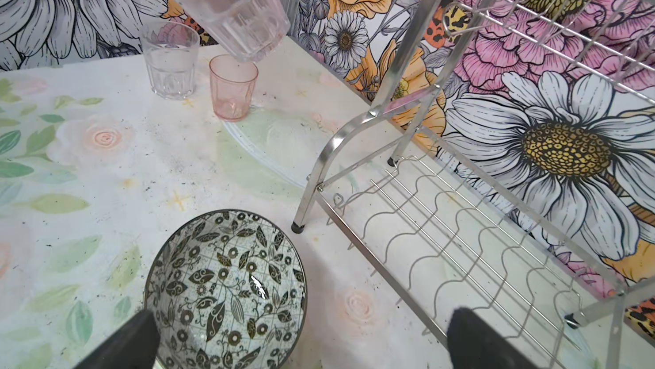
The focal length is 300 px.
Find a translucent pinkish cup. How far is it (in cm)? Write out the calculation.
Pixel: (233, 105)
Endpoints: (210, 83), (251, 93)
Span in pixels = √((251 - 210)² + (93 - 83)²) = 42 px
True span ≈ 6.2 cm
Distance = focal length · true span / span in pixels = 300 · 6.2 / 42 = 44.3 cm
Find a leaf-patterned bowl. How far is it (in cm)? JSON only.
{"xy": [224, 291], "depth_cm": 26.0}
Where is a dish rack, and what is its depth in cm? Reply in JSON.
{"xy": [451, 253], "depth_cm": 42.4}
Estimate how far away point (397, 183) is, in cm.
49.4
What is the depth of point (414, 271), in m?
0.39
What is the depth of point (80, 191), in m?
0.34
